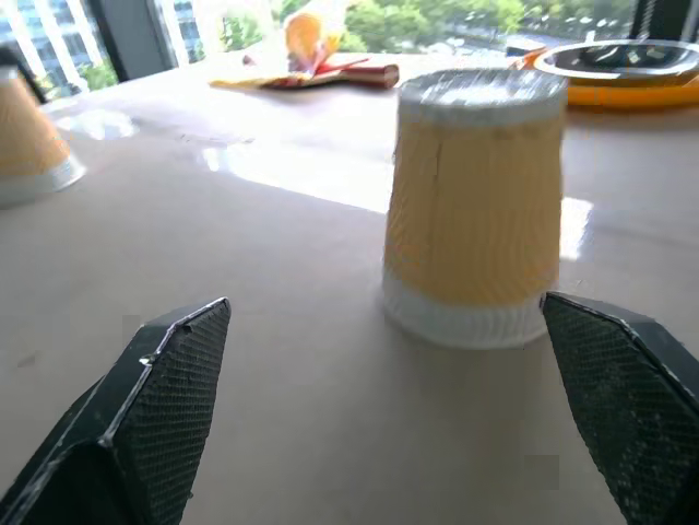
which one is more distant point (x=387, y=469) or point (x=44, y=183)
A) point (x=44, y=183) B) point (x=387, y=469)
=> A)
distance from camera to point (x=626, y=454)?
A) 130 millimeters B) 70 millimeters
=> B)
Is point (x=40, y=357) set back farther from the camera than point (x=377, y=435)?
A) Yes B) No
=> A)
